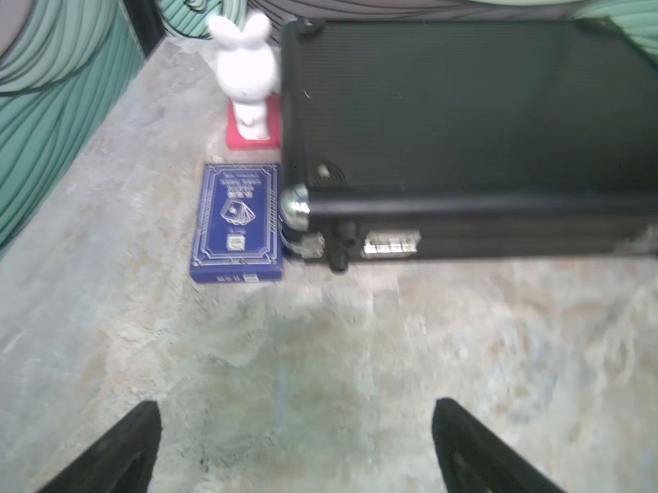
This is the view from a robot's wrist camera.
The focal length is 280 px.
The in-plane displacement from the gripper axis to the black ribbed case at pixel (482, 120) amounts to 121 millimeters to the right and 78 millimeters up.
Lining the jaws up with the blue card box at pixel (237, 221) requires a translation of 41 millimeters to the left and 16 millimeters up.
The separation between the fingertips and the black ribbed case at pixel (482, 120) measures 195 millimeters.
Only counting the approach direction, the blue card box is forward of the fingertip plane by 125 millimeters.
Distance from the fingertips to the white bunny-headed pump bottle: 196 millimeters.
